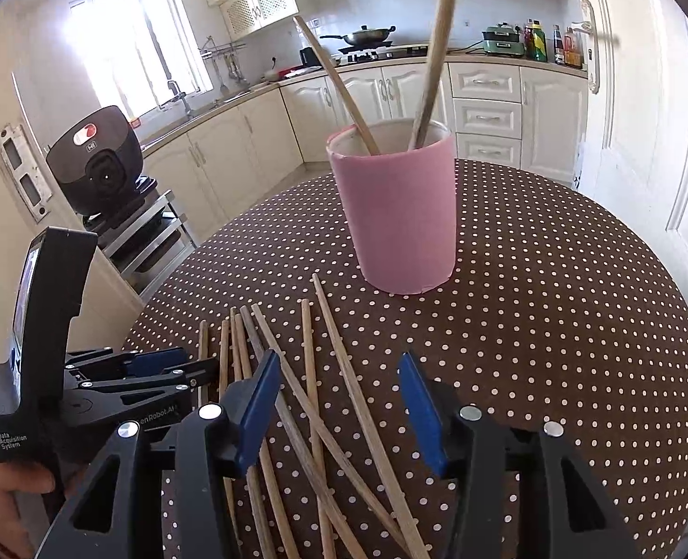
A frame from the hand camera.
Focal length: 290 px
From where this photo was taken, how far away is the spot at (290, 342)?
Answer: 21 cm
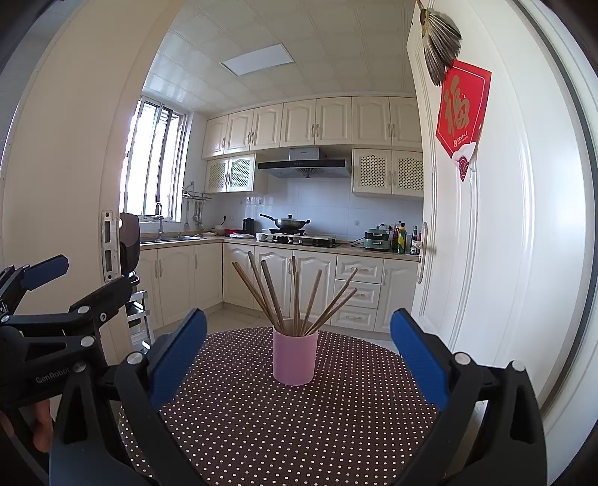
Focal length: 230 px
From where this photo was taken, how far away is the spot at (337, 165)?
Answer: 193 cm
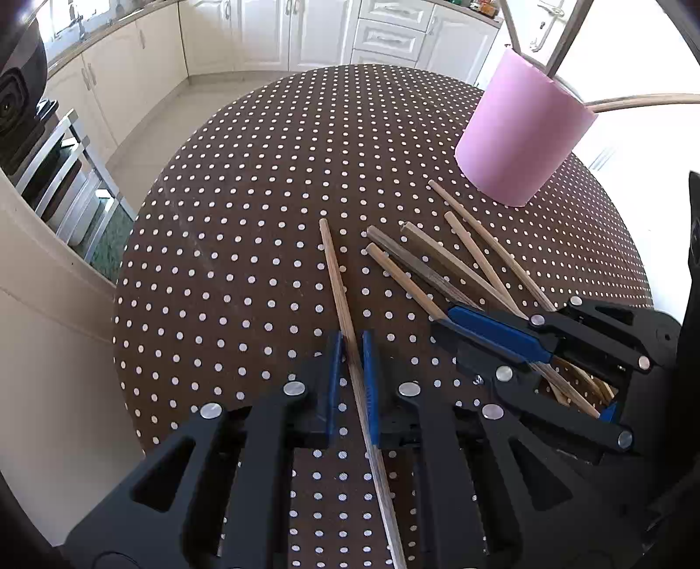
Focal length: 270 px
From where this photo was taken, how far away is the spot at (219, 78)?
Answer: 136 cm
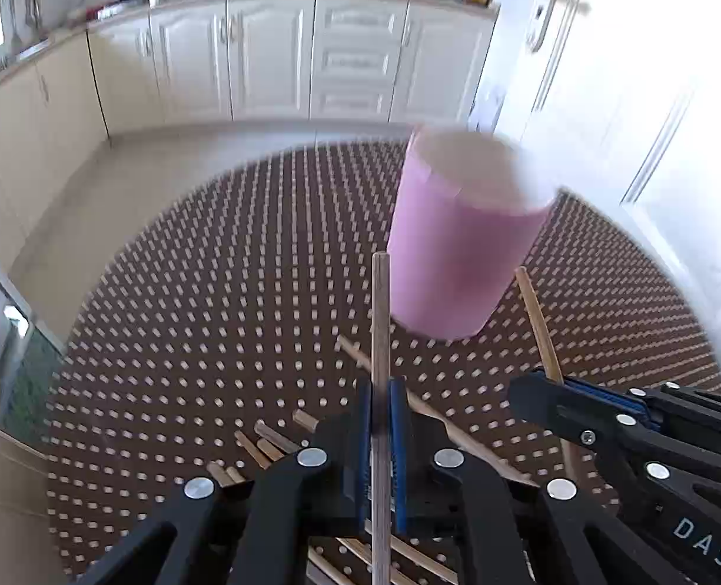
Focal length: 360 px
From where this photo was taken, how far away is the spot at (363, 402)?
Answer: 11 cm
